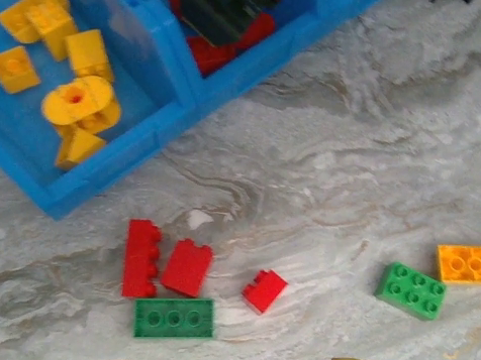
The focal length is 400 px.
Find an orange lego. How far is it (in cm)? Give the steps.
Pixel: (463, 264)
Edges: (476, 283), (478, 246)
Size in pixels = √((478 − 476)² + (283 − 246)²) = 37 px
Physical size ≈ 3.2 cm
Distance = focal length × physical size / size in pixels = 400 × 3.2 / 37 = 34.6 cm
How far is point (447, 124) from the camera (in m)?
0.39
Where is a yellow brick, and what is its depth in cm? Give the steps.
Pixel: (14, 71)
Edges: (6, 51), (22, 90)
Size in pixels = √((22 − 6)² + (90 − 51)²) = 42 px
Physical size ≈ 3.9 cm
Distance = focal length × physical size / size in pixels = 400 × 3.9 / 42 = 37.1 cm
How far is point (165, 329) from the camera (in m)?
0.32
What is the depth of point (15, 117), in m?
0.38
